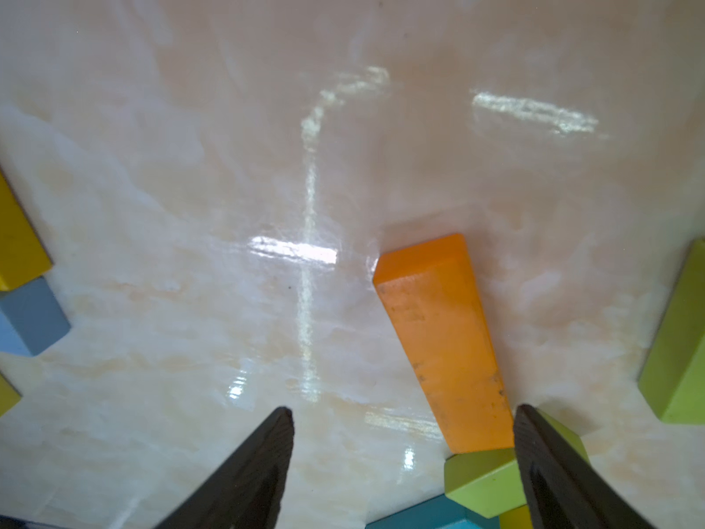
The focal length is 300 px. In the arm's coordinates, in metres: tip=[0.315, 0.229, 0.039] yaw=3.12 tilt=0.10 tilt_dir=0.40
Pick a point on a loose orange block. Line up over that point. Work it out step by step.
Loose orange block: at (443, 339)
Where the gripper would land: (406, 351)
Error right in the picture ≈ 0.012 m
Error up in the picture ≈ 0.024 m
Picture right, in the arm's axes = (cos(yaw), sin(yaw)) = (cos(3.12), sin(3.12)) = (-1.000, 0.022)
Picture up, in the arm's axes = (-sin(yaw), cos(yaw)) = (-0.022, -1.000)
Move = error right × picture right + error up × picture up = 0.012 × (-1.000, 0.022) + 0.024 × (-0.022, -1.000) = (-0.013, -0.024) m
New position = tip + move = (0.315, 0.229) + (-0.013, -0.024) = (0.302, 0.205) m
Distance to move = √((-0.013)² + (-0.024)²) = 0.027 m
Lined up to begin with (within 0.02 m)? 0.027 ≥ 0.02, so no
